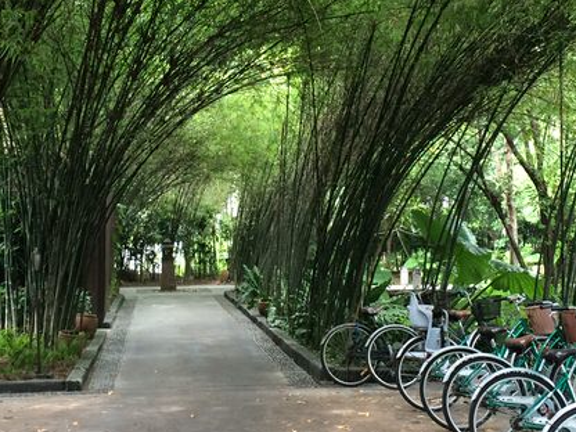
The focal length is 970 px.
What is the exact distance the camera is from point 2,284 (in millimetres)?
8966

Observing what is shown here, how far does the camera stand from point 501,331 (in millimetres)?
5998

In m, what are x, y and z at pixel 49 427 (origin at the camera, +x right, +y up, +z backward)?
(-1.30, -1.14, -5.45)

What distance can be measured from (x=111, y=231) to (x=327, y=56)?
8414 millimetres

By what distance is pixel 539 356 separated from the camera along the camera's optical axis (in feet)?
15.7

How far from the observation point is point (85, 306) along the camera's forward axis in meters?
10.1

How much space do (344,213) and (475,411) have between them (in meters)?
2.64

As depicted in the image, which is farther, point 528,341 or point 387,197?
point 387,197

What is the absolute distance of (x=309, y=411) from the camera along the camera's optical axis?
19.3 feet

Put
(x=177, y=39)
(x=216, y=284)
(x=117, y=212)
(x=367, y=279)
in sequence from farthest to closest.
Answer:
1. (x=216, y=284)
2. (x=117, y=212)
3. (x=367, y=279)
4. (x=177, y=39)

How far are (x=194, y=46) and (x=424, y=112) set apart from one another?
1740mm

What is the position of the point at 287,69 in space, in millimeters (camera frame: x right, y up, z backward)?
(-6, 1236, -8136)

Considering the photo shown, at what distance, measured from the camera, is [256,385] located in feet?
22.8

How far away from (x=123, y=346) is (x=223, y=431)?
4.24 meters

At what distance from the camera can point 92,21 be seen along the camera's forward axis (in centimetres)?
603

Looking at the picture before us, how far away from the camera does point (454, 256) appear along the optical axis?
8515 millimetres

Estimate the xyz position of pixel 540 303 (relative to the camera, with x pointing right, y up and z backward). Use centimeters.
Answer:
(123, -42, -479)

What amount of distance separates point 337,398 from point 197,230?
16.5 m

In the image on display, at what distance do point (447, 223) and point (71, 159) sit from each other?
2.88 m

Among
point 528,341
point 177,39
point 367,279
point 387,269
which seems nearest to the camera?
point 528,341

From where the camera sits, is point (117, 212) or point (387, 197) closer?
point (387, 197)

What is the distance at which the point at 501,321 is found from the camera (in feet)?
23.8
